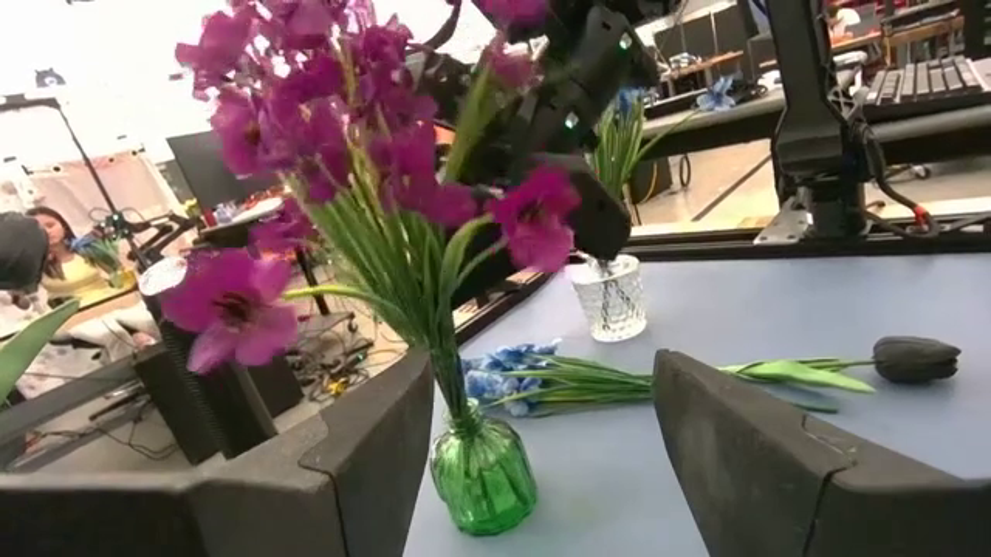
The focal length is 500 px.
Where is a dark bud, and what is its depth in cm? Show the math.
Location: (914, 361)
Opposite edges: (916, 338), (916, 382)
Apparent size = 382 - 338 = 44 px
Real size ≈ 3.1 cm
Distance from the camera = focal length × real size / apparent size = 500 × 3.1 / 44 = 35.2 cm
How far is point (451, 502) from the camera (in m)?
0.34
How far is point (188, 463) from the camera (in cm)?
245.3
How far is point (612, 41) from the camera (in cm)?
29.2
